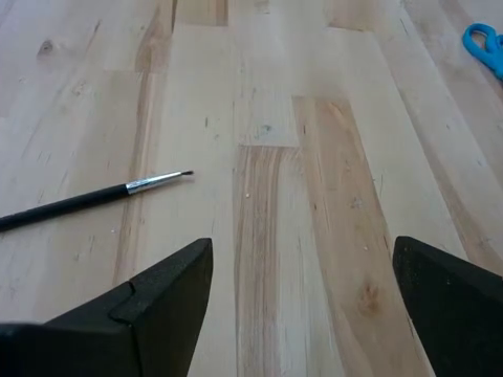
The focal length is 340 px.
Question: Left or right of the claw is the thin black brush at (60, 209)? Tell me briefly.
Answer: Relative to my fingers, the thin black brush at (60, 209) is on my left.

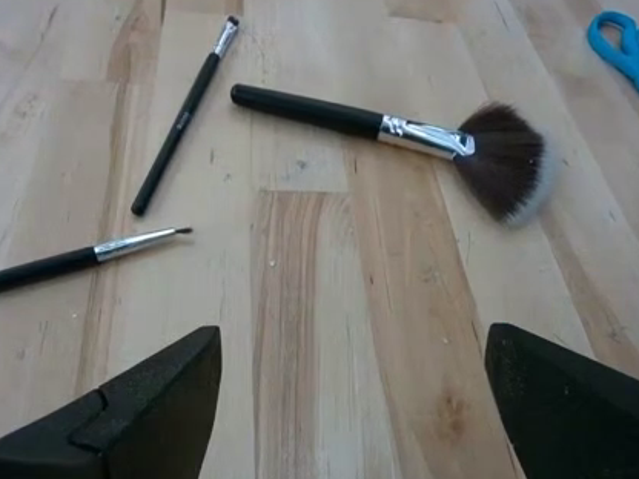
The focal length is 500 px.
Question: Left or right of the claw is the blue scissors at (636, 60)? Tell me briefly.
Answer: Relative to my fingers, the blue scissors at (636, 60) is on my right.

